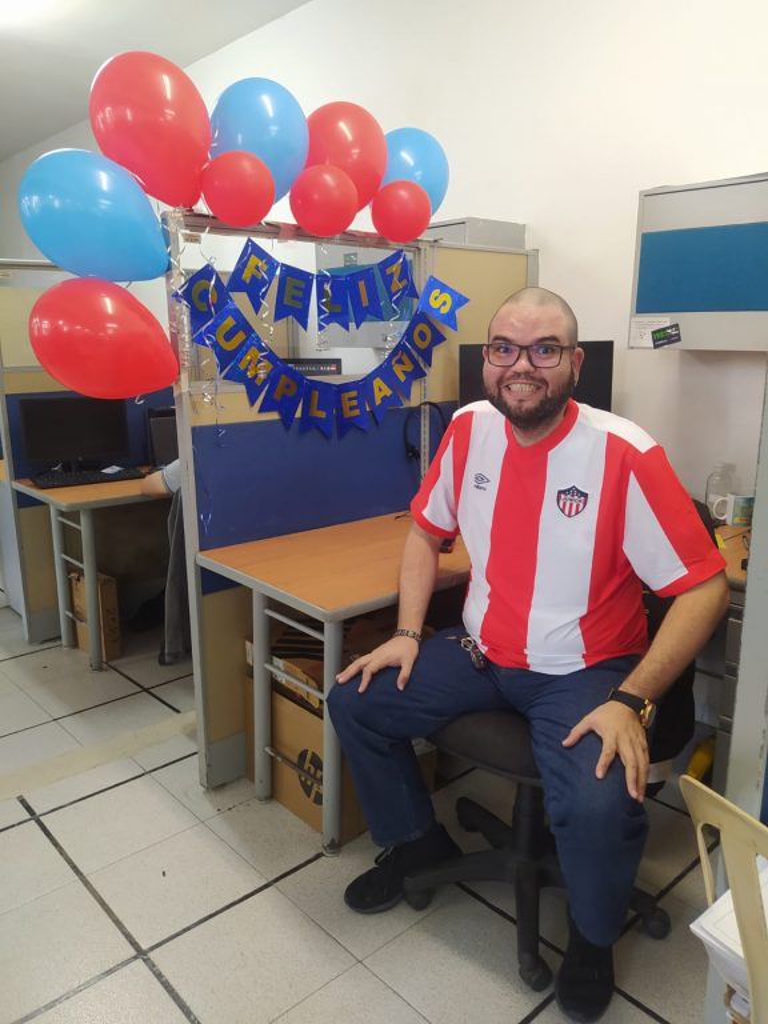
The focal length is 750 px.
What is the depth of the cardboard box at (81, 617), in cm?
320.3
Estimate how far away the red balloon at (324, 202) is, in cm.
202.9
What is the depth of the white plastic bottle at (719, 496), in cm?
254.7
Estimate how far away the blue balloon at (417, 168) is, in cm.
241.6
